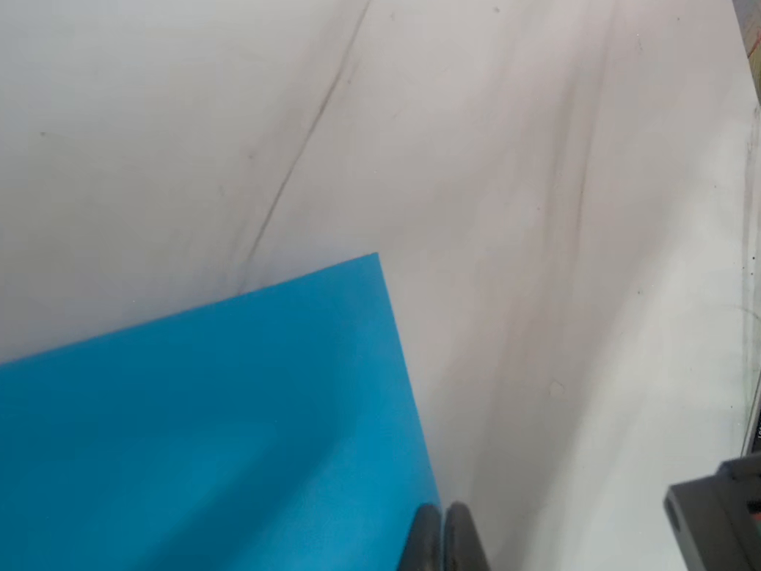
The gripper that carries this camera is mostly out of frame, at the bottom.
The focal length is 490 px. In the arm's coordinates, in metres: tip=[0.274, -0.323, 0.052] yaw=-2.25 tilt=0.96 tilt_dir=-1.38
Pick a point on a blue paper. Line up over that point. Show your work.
Blue paper: at (144, 500)
Going straight down, the gripper lands at: (322, 499)
Error right in the picture ≈ -0.040 m
Error up in the picture ≈ 0.006 m
Picture right, in the arm's axes = (cos(yaw), sin(yaw)) = (cos(-2.25), sin(-2.25)) = (-0.628, -0.778)
Picture up, in the arm's axes = (-sin(yaw), cos(yaw)) = (0.778, -0.628)
Move = error right * picture right + error up * picture up = -0.040 * (-0.628, -0.778) + 0.006 * (0.778, -0.628) = (0.030, 0.027) m
Goal = tip + move = (0.274, -0.323) + (0.030, 0.027) = (0.304, -0.296) m
Distance to move = sqrt(0.030^2 + 0.027^2) = 0.040 m
Already lined up (within 0.02 m)? 0.040 >= 0.02, so no
